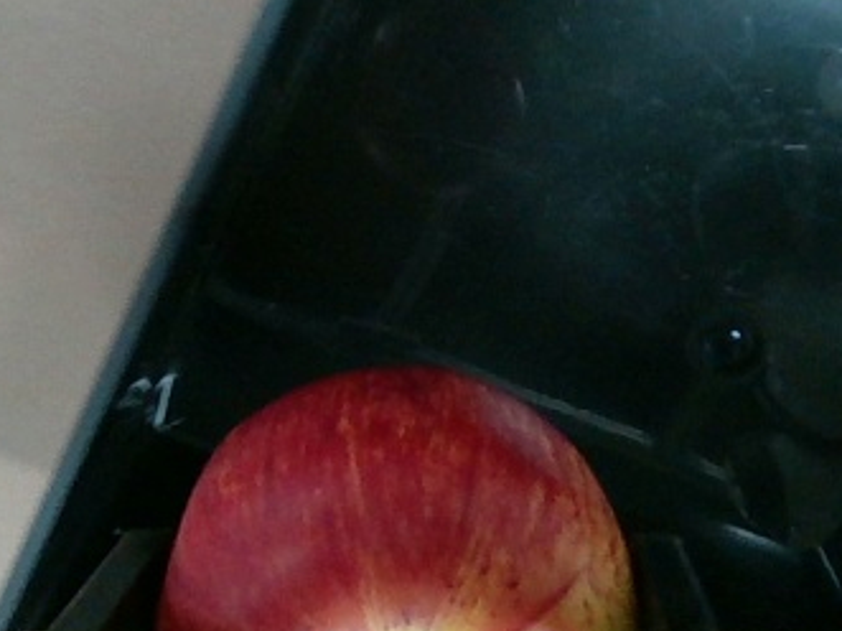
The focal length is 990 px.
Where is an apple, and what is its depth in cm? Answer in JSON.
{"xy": [398, 609], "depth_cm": 13.0}
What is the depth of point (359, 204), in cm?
27.7
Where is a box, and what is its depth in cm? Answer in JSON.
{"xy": [710, 197], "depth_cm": 27.7}
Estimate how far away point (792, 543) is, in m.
0.327
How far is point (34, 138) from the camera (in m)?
0.270
